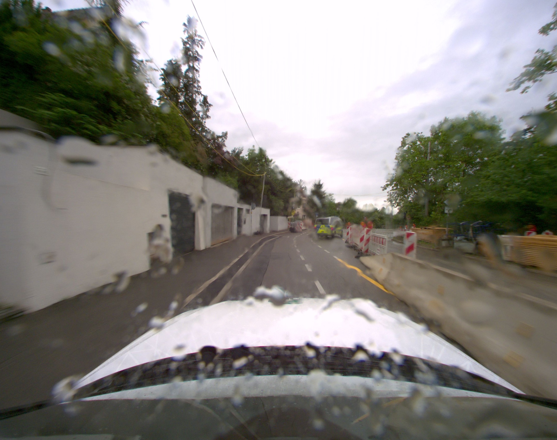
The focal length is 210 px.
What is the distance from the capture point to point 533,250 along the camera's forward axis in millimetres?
7247

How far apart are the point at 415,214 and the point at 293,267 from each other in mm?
22586

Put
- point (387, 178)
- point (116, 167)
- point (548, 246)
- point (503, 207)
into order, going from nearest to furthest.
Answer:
point (116, 167), point (548, 246), point (503, 207), point (387, 178)

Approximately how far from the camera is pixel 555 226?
28.2 ft

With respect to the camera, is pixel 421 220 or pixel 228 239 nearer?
pixel 228 239

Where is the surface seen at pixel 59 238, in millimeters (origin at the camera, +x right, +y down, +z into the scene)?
(-3691, 322, 3451)

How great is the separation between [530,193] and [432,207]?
15361 mm

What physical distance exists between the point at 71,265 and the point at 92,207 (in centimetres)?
115

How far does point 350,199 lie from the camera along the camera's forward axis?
73.9m

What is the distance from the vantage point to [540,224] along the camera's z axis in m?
9.06

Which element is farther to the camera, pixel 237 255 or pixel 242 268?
pixel 237 255

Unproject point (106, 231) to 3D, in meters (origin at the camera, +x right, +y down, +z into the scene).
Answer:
(-3.71, 0.27, 4.39)

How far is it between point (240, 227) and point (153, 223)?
10837mm

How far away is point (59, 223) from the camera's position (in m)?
3.45

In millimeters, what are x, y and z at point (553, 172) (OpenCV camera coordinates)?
(10585, -1781, 8138)

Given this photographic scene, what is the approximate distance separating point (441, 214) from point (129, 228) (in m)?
26.0

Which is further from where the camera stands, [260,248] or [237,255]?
[260,248]

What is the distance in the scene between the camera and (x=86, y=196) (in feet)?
13.1

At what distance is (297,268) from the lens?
6.86 meters

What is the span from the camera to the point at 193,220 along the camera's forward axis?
9.33 m

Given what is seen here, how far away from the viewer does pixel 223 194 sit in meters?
12.4

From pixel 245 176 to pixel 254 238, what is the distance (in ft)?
21.1

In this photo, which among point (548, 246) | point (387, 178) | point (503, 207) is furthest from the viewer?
point (387, 178)
